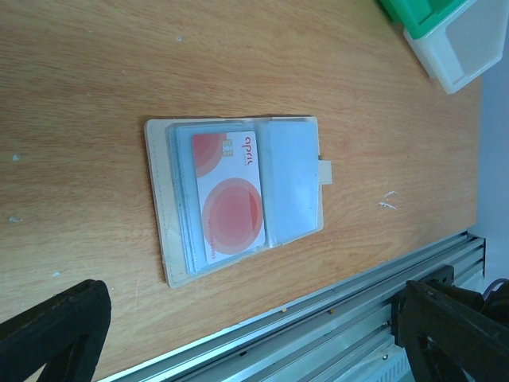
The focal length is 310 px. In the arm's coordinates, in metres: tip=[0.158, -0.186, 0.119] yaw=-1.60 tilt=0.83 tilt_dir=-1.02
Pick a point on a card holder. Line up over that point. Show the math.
Card holder: at (287, 141)
Where the gripper would land: (124, 241)
Offset right in the picture: about 0.118 m
Offset up in the picture: about 0.065 m
Picture right, in the arm's axes = (cos(yaw), sin(yaw)) = (cos(-1.60), sin(-1.60)) = (-0.029, -1.000)
Picture up, in the arm's axes = (-sin(yaw), cos(yaw)) = (1.000, -0.029)
Move = offset right * picture right + offset up * picture up = 0.118 * (-0.029, -1.000) + 0.065 * (1.000, -0.029) = (0.062, -0.120) m
New position = tip + move = (0.158, -0.186) + (0.062, -0.120) = (0.220, -0.306) m
Distance to move = sqrt(0.062^2 + (-0.120)^2) = 0.135 m
Already lined up (within 0.02 m)? 0.135 >= 0.02, so no
